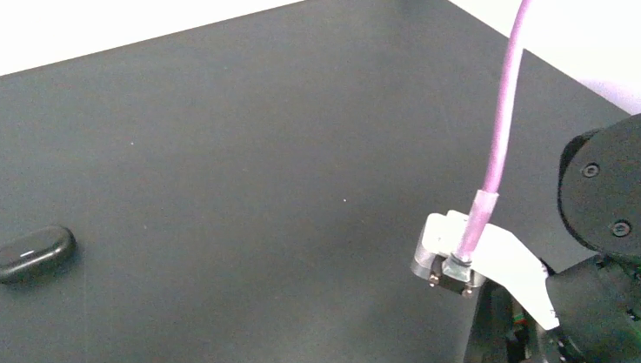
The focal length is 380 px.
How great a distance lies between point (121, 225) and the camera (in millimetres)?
360

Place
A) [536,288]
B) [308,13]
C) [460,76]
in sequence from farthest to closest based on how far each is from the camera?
[308,13] → [460,76] → [536,288]

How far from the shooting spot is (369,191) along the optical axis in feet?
1.395

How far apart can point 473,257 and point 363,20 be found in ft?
1.833

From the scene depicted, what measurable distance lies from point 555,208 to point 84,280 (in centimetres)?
49.9

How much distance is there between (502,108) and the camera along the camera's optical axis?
18.0 centimetres

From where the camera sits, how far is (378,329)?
0.330 metres

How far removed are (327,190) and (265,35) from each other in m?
0.308

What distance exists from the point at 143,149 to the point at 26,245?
150mm

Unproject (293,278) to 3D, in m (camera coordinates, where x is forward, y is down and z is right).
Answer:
(0.349, 0.090, -0.025)

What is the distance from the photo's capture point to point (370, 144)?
47.0cm

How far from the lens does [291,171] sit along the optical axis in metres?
0.428

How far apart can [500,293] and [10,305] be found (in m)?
0.374

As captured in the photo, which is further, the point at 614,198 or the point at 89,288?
the point at 89,288

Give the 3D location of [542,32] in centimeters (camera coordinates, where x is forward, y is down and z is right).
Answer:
(69.3, -26.9, 40.1)

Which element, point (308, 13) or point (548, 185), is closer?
point (548, 185)

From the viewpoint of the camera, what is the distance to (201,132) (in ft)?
1.470

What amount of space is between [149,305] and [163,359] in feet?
0.156

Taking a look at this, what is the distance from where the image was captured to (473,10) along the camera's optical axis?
78.0 centimetres

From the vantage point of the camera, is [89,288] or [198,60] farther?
[198,60]

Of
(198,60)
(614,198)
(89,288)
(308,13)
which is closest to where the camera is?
(614,198)

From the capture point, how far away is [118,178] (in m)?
0.395

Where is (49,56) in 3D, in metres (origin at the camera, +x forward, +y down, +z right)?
(0.522, -0.175, -0.379)
